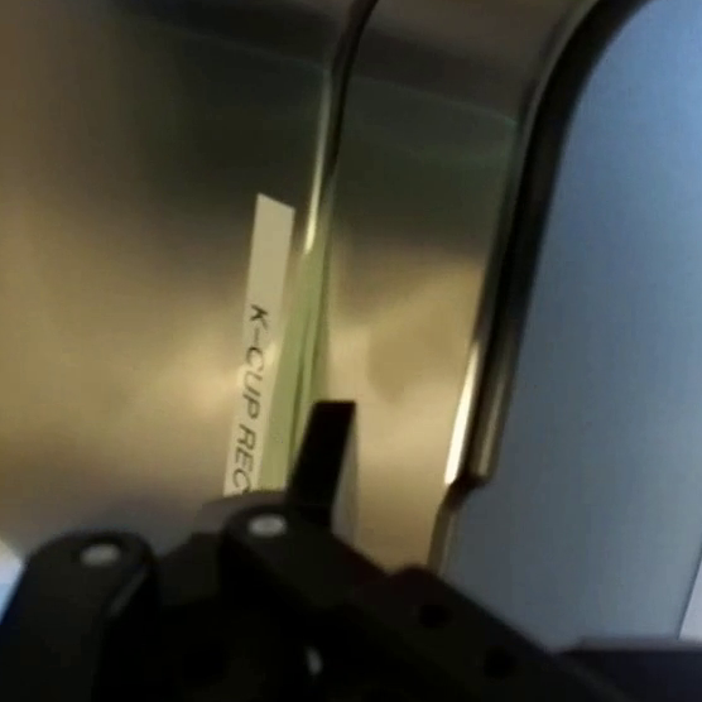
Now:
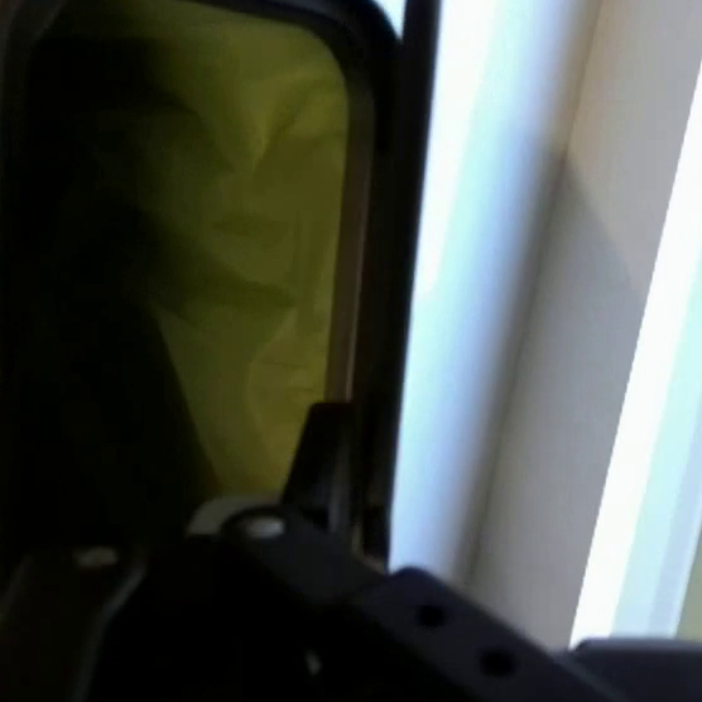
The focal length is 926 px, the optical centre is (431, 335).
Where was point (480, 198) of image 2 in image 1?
out of view
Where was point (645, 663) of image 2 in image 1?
on the gripper
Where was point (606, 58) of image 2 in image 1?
out of view
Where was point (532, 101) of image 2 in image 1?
out of view
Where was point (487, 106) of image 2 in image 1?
out of view
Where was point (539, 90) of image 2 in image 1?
out of view
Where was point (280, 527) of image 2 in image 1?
on the gripper
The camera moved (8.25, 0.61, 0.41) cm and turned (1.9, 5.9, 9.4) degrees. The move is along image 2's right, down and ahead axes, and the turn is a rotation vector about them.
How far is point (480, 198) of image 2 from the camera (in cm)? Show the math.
In image 1: out of view, so can't triangulate
Estimated depth ≈ 71.0 cm
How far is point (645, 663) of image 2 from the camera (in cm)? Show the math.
In image 1: it moves with the camera, so can't triangulate
Estimated depth ≈ 9.3 cm
